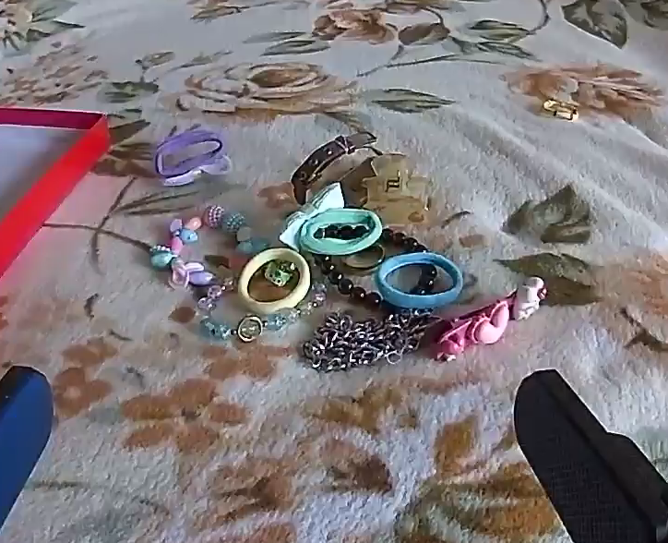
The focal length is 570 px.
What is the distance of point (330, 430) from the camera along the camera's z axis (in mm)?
209

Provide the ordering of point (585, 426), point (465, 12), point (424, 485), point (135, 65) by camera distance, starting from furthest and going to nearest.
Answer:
1. point (465, 12)
2. point (135, 65)
3. point (424, 485)
4. point (585, 426)

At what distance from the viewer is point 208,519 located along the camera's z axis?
179 millimetres

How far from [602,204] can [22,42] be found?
0.636 metres

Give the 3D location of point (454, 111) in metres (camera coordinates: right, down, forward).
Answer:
(0.091, -0.116, 0.403)

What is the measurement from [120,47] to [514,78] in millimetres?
403

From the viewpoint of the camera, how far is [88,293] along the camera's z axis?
0.278 metres

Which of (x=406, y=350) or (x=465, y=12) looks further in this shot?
(x=465, y=12)

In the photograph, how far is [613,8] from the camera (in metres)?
0.556

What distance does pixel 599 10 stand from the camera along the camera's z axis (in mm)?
560

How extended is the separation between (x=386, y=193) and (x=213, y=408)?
0.153 m

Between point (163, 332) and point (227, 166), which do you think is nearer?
point (163, 332)

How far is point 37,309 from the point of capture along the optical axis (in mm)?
266

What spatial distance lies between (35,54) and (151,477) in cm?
56.3

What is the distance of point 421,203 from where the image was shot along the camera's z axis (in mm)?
311

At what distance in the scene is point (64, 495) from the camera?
18.3 cm

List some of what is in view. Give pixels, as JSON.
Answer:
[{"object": "beaded bracelet", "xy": [189, 255]}, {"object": "purple hair tie", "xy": [186, 153]}, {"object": "mint ring", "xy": [339, 234]}, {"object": "yellow ring", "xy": [274, 280]}, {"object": "blue ring", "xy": [417, 280]}, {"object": "metal chain", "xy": [363, 338]}]

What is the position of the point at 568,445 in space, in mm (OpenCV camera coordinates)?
(41, 31, 90)
